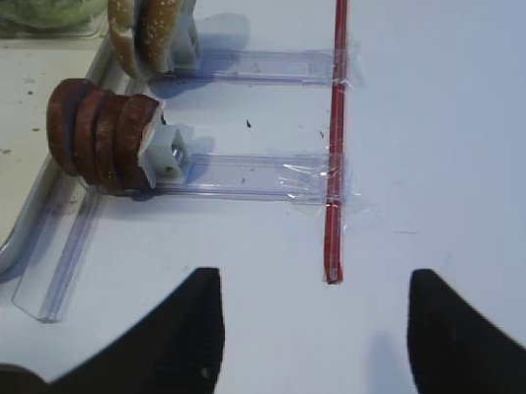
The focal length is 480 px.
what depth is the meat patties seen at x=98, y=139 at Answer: 29.2 cm.
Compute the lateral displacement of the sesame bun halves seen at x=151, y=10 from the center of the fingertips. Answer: 11.2 cm to the left.
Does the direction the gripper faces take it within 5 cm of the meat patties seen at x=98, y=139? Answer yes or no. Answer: No.
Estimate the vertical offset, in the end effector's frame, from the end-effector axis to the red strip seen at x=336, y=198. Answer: 6.5 cm down.
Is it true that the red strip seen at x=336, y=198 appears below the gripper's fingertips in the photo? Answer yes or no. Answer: No.
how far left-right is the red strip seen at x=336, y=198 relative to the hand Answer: 1.5 cm to the right.
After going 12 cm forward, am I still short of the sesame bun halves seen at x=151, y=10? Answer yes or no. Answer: Yes.
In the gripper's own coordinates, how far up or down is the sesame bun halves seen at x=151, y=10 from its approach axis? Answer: 5.5 cm up.
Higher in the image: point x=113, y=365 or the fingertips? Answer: The fingertips.
